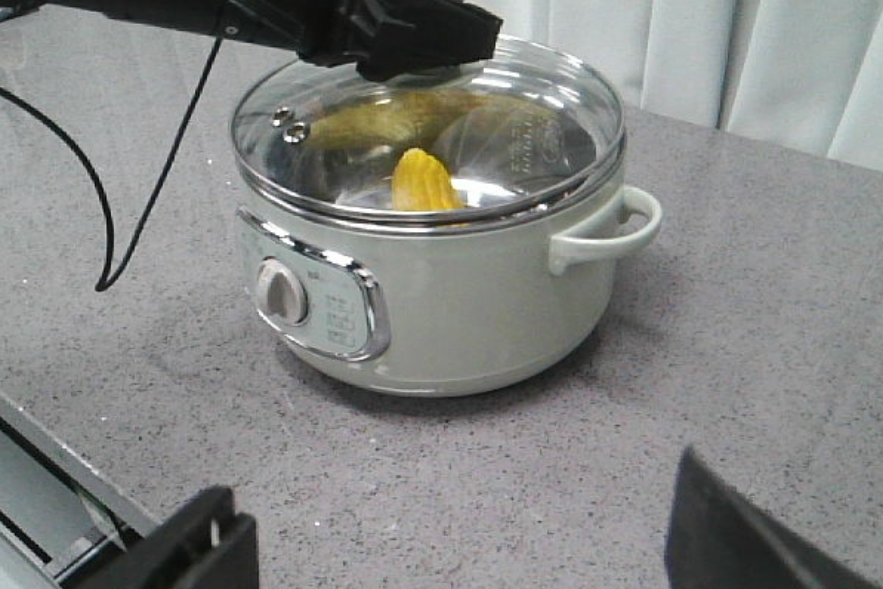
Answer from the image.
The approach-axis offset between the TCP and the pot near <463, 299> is twenty-seven centimetres.
